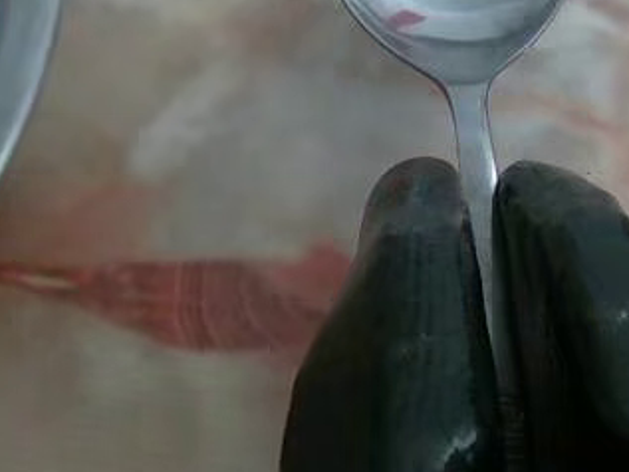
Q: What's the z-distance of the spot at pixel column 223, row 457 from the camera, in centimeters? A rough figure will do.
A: 10 cm
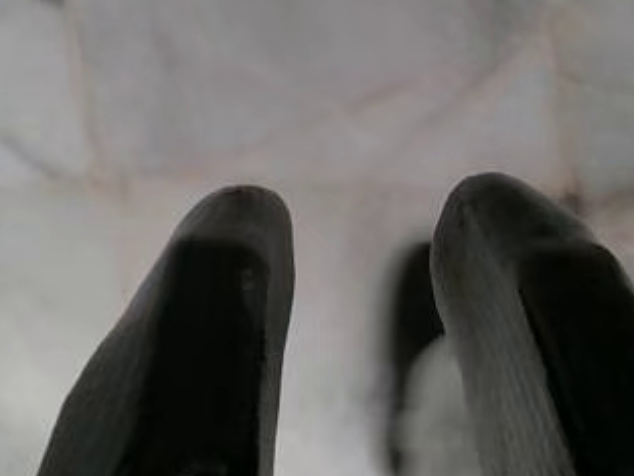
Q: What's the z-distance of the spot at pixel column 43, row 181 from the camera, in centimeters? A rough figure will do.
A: 64 cm
